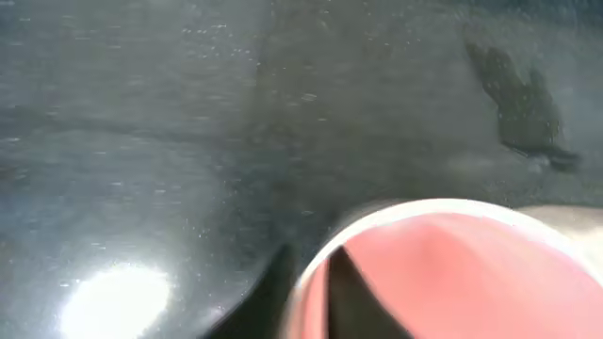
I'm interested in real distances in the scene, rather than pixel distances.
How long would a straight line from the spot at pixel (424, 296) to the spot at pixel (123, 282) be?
5.0in
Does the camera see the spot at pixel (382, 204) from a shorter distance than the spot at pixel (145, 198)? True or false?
false
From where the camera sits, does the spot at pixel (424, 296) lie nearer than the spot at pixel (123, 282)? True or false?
true
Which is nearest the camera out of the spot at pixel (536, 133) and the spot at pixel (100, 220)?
the spot at pixel (100, 220)
